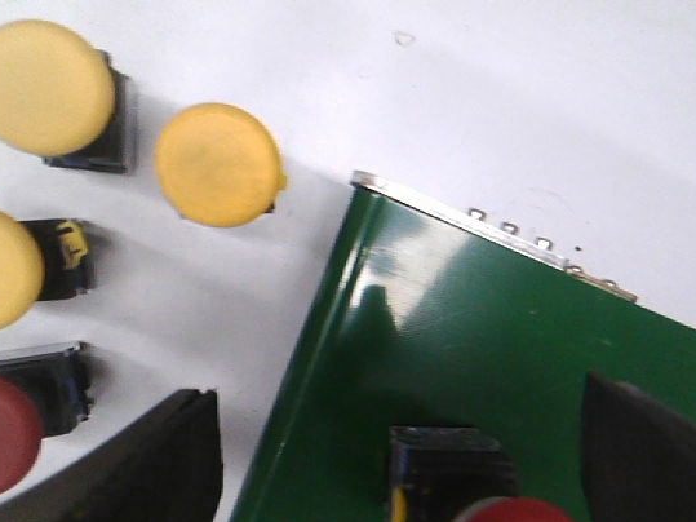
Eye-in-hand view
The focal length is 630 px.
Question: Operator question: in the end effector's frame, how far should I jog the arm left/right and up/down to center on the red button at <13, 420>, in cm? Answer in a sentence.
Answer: Move 11.2cm to the left and 3.2cm down.

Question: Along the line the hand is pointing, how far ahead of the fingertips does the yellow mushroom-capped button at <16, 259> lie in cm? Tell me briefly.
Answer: Roughly 8.1cm.

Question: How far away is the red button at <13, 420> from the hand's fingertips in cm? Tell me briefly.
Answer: 13.4cm from the fingertips.

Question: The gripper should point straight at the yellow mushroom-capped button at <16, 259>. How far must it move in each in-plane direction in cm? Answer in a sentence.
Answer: Shift 11.0cm to the left and 1.3cm up.

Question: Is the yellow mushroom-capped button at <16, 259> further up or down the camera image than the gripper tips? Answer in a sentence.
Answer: In the camera image, the yellow mushroom-capped button at <16, 259> appears further up.

